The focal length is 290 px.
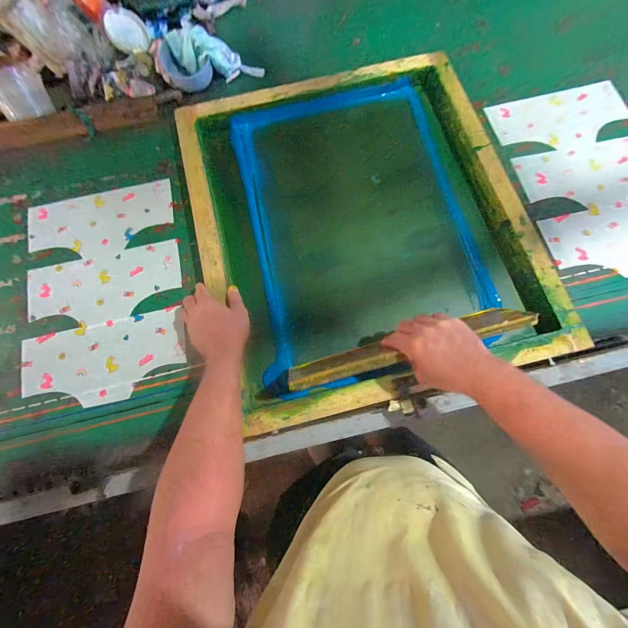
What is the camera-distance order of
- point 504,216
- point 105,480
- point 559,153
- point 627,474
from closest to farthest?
point 627,474
point 105,480
point 504,216
point 559,153

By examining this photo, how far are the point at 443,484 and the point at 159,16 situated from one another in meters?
1.261

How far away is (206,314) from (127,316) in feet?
0.675

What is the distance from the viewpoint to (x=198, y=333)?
486mm

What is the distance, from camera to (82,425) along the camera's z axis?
516mm

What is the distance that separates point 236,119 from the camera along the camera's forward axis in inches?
26.33

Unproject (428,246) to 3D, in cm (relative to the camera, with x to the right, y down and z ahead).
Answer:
(24.1, -14.3, 60.8)

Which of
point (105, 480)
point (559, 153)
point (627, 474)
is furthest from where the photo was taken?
point (559, 153)

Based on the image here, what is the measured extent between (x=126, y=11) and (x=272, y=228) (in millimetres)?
706

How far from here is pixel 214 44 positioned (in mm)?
697

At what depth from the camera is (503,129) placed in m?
0.678

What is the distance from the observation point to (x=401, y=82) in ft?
2.193

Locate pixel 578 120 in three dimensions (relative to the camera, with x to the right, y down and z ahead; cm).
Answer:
(61.2, -44.8, 66.7)

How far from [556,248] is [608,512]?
1.664 feet

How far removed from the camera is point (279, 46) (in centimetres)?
89.5

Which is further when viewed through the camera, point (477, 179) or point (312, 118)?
point (312, 118)

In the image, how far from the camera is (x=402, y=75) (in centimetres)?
66.5

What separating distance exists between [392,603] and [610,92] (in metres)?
1.106

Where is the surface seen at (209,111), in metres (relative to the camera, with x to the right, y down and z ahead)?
(-0.238, -0.462, 0.658)

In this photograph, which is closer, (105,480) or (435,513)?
(435,513)

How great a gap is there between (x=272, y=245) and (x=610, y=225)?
71.8 centimetres

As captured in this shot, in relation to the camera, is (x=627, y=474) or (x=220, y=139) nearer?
(x=627, y=474)

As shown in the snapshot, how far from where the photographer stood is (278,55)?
91.2 centimetres
